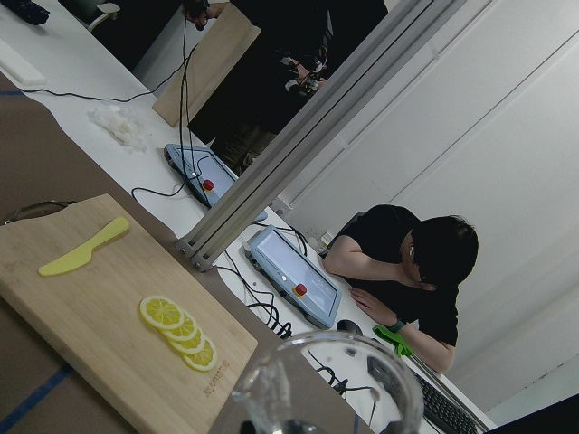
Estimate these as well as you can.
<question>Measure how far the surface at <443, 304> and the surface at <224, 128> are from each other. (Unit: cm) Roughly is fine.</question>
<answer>104</answer>
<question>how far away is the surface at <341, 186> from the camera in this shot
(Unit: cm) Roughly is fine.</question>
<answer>258</answer>
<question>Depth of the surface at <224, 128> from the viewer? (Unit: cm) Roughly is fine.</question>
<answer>166</answer>
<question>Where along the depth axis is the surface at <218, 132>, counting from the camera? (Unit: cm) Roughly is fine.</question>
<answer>168</answer>
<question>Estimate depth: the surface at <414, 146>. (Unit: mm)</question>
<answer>2424</answer>
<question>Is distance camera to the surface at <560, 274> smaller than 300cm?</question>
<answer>Yes</answer>
